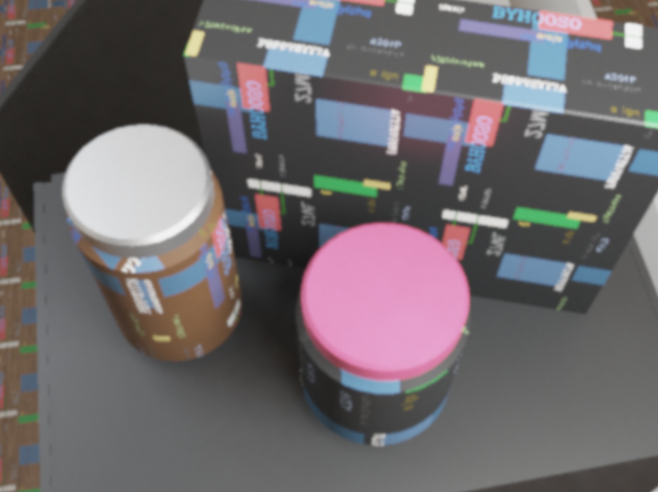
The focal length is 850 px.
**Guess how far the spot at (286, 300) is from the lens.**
19.1 inches.

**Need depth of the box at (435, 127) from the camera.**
14.5 inches.

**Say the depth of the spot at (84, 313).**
19.0 inches.

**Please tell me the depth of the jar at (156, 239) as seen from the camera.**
14.3 inches.

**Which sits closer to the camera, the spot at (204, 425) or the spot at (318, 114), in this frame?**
The spot at (318, 114).

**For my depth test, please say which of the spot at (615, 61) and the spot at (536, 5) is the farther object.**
The spot at (536, 5).

